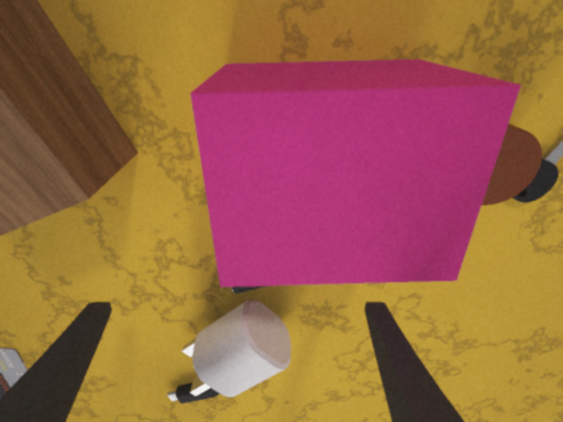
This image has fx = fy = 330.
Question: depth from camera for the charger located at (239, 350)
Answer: 15.6 cm

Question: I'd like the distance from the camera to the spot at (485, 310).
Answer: 18.9 cm

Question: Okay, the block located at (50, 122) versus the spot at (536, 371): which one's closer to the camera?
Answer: The block located at (50, 122)

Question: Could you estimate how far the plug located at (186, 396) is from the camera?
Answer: 21.4 cm

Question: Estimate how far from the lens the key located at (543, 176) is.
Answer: 14.3 cm

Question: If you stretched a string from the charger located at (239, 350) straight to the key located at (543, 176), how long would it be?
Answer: 15.9 cm

